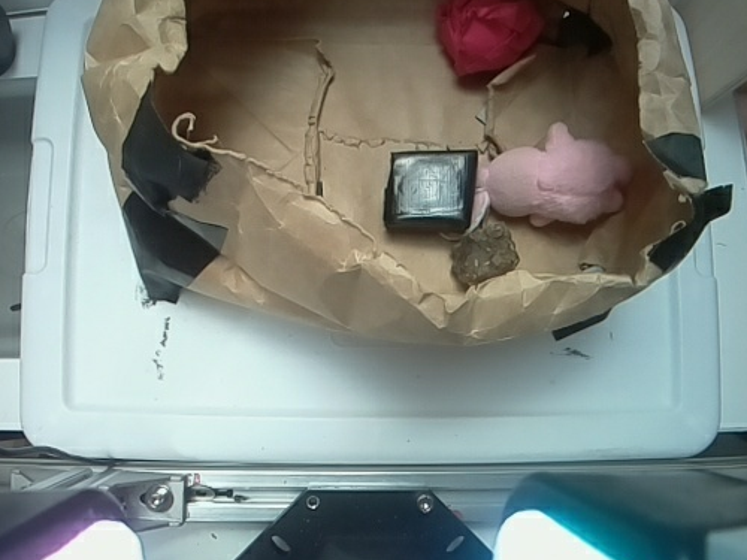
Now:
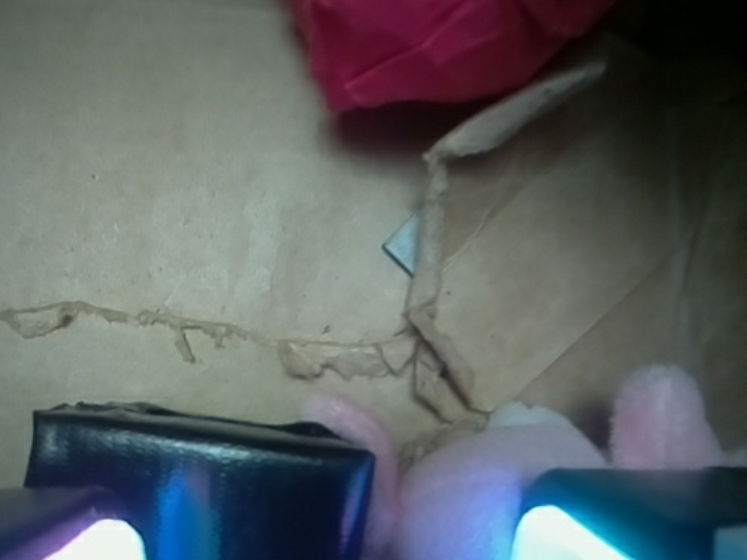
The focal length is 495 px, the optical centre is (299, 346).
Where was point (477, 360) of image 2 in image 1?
[508, 147]
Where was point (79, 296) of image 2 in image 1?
[384, 137]
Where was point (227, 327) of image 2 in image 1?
[430, 143]
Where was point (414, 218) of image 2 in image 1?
[484, 106]
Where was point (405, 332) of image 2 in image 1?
[485, 140]
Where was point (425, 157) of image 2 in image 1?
[487, 86]
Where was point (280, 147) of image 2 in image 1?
[440, 88]
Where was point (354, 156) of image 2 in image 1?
[464, 89]
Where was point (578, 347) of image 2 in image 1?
[541, 141]
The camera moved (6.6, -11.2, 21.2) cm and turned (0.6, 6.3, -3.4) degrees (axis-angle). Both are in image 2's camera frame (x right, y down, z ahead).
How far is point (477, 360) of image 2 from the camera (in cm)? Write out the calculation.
In image 1: (508, 147)
Lens distortion: small
Without the rotation = (508, 147) rotated by (-0.6, -6.3, 3.4) degrees = (456, 171)
Disparity in y = 171 − 360 = -189 px
Pixels from centre = 171 − 346 = -175 px
Depth = (focal length × move down − pixels from centre × move ahead) / disparity = (495 × (-11.2) − (-175) × 21.2) / (-189) = (-5544 − (-3710)) / (-189) = -1834 / (-189) = 9.7 cm
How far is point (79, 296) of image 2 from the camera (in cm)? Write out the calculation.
In image 1: (384, 137)
Lens distortion: small
Without the rotation = (384, 137) rotated by (-0.6, -6.3, 3.4) degrees = (340, 150)
Disparity in x = 340 − 79 = 261 px
Pixels from centre = 340 − 299 = 41 px
Depth = (focal length × move right − pixels from centre × move ahead) / disparity = (495 × 6.6 − 41 × 21.2) / 261 = (3267 − 869.2) / 261 = 2397.8 / 261 = 9.2 cm
